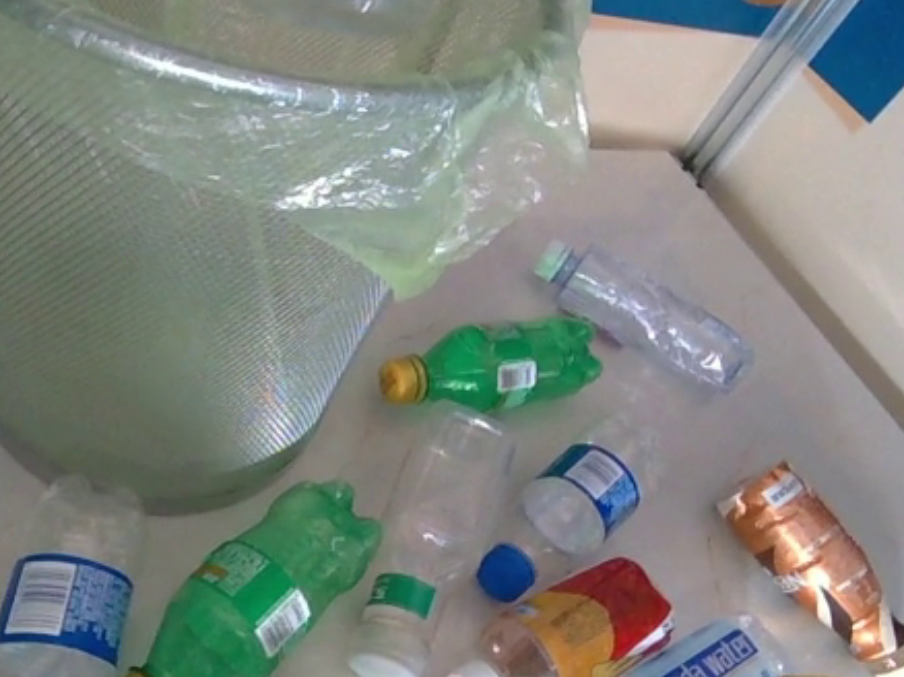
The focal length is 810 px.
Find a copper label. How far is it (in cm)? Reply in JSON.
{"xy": [801, 556], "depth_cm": 52.4}
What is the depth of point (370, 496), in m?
0.502
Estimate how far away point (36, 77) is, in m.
0.232
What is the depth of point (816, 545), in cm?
52.1
